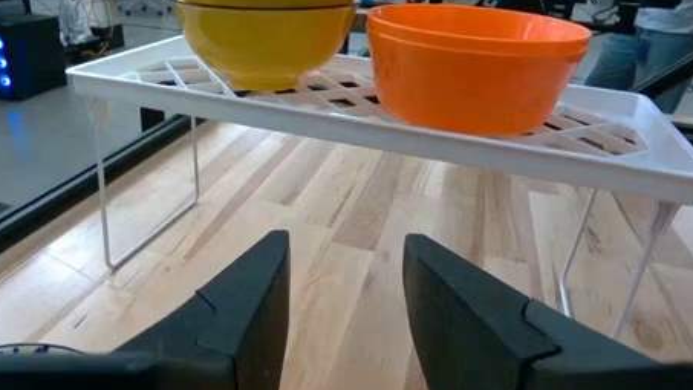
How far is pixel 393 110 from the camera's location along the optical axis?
11.19 inches

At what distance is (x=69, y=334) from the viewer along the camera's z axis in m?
0.309

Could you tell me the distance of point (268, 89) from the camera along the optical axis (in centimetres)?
30.9

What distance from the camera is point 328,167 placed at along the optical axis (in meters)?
0.560

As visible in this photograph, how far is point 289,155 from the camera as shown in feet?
1.906

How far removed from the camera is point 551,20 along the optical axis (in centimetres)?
29.2

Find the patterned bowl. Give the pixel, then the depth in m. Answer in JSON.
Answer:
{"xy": [262, 23], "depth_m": 0.268}

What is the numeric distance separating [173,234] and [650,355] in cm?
36.5

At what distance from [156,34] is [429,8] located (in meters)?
3.965

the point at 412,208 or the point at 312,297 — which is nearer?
the point at 312,297

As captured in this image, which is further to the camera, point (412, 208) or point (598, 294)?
point (412, 208)

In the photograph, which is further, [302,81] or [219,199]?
[219,199]

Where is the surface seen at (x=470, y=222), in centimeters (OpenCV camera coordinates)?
(11.6, 2.6, 48.0)

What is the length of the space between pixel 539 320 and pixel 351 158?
51.9cm

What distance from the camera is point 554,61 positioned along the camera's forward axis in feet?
0.788

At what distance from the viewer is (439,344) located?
0.288ft

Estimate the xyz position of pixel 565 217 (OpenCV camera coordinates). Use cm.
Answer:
(21.3, 2.2, 50.0)

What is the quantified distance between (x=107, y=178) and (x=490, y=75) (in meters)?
0.403
